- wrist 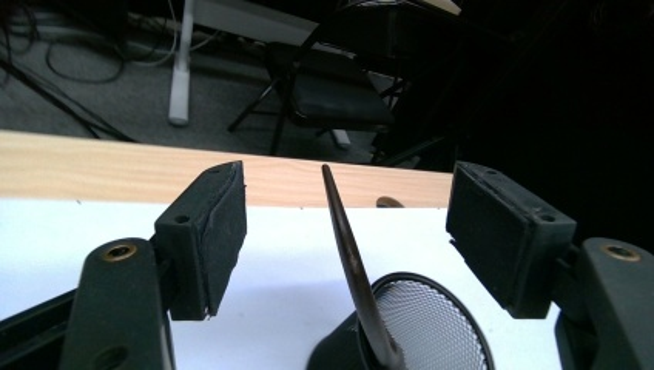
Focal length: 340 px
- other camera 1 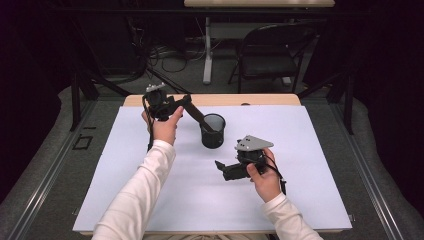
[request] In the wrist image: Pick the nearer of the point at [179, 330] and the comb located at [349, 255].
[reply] comb located at [349, 255]
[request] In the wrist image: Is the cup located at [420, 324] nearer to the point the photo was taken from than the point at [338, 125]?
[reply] yes
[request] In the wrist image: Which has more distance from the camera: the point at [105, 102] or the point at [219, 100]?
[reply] point at [219, 100]
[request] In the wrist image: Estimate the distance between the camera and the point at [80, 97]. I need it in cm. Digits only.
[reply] 120.7
